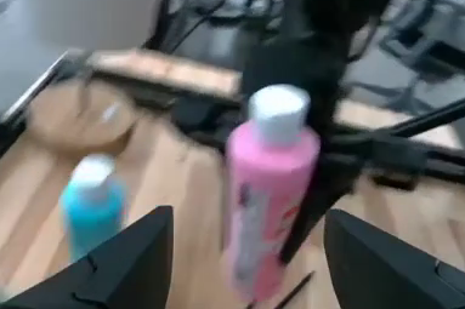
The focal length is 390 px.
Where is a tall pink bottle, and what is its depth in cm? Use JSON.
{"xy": [271, 143], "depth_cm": 21.3}
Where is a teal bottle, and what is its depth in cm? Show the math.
Location: (94, 193)
Edge pixels: (63, 212), (124, 200)
Size in pixels = √((124 − 63)² + (212 − 200)²) = 62 px
Real size ≈ 4.7 cm
Depth = focal length × real size ÷ size in pixels = 390 × 4.7 ÷ 62 = 29.6 cm
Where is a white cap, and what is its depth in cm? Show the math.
Location: (279, 102)
Edge pixels: (249, 115), (306, 115)
Size in pixels = 306 − 249 = 57 px
Real size ≈ 3.0 cm
Depth = focal length × real size ÷ size in pixels = 390 × 3.0 ÷ 57 = 20.5 cm
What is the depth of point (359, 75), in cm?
247.9
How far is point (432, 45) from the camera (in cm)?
191.8
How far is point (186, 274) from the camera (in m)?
0.436
